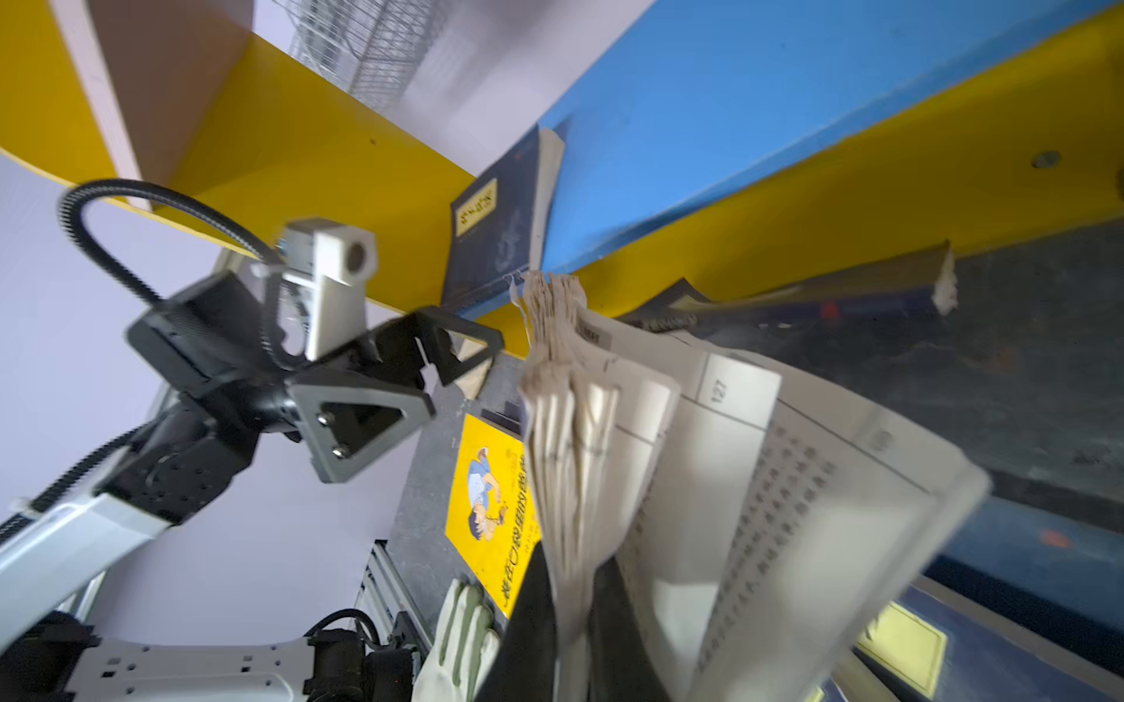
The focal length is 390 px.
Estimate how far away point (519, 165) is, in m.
0.358
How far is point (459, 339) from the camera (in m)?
0.341
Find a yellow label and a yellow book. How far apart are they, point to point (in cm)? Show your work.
Yellow label: at (903, 642), depth ≈ 20.3 cm
Yellow book: at (489, 525), depth ≈ 41.8 cm
Gap in the image plane ≈ 25.7 cm
Depth gap = 41.8 - 20.3 = 21.5 cm
Total distance = √(gap in the image plane² + depth gap²) = √(25.7² + 21.5²) = 33.5 cm
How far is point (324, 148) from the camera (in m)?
0.406
